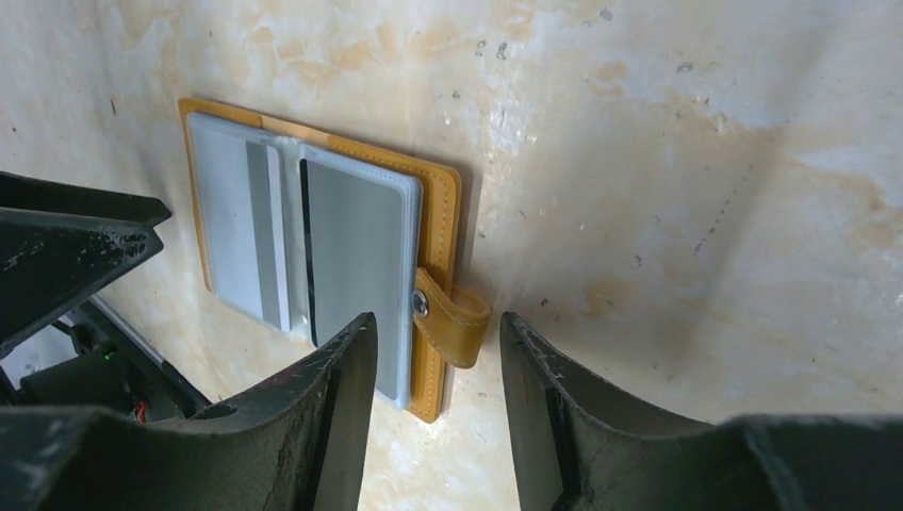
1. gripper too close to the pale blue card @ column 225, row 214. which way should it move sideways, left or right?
right
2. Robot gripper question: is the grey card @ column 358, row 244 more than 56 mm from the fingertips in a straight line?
no
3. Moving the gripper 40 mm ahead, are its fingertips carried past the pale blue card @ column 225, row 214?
no
